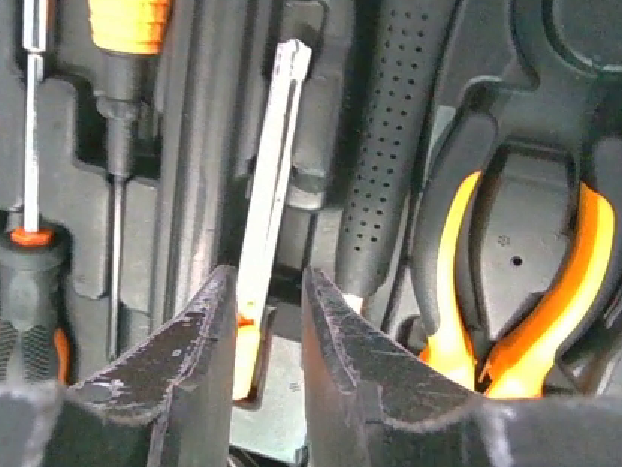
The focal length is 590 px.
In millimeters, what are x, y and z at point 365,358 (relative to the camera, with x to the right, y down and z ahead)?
(8, 19, 89)

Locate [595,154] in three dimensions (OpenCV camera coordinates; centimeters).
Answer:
(7.8, -2.2, 16.3)

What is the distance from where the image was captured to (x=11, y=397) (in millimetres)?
34

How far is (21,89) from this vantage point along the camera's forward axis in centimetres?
19.3

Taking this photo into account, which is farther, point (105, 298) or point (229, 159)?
point (105, 298)

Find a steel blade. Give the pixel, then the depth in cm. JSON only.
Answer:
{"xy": [272, 153], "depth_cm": 18.0}

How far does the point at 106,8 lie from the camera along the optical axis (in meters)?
0.17

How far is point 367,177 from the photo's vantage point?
180 millimetres

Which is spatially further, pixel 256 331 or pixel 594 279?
pixel 256 331

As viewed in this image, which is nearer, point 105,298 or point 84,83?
point 84,83

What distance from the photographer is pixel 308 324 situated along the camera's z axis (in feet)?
0.37

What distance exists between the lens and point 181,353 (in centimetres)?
8.9

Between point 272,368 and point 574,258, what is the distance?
0.338 ft

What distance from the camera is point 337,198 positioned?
19.6 centimetres

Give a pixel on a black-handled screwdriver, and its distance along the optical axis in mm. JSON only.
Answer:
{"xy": [389, 135], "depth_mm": 175}

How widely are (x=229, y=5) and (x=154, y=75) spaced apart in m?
0.04

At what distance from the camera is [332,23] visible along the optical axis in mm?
170

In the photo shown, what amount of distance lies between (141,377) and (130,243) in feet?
0.43

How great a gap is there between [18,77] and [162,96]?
0.06 m
